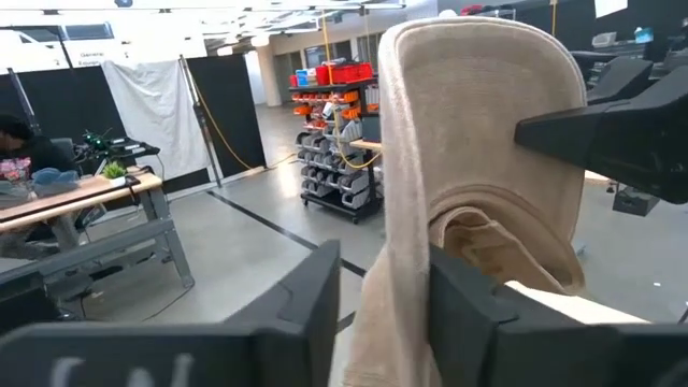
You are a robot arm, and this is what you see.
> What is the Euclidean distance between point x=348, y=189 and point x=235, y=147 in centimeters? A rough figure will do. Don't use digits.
two hundred forty-three centimetres
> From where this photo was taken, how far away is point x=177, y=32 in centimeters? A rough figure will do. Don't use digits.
four hundred twenty-two centimetres
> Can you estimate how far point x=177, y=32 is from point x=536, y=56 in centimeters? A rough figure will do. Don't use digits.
five hundred centimetres
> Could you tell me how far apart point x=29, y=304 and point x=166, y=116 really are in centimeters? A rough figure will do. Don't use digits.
three hundred two centimetres
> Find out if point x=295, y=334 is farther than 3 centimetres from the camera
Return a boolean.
true
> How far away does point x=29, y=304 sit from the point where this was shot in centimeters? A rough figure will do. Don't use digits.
one hundred sixty-nine centimetres
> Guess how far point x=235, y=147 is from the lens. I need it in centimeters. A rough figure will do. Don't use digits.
four hundred ninety-nine centimetres
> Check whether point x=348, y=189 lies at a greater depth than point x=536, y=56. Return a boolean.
true
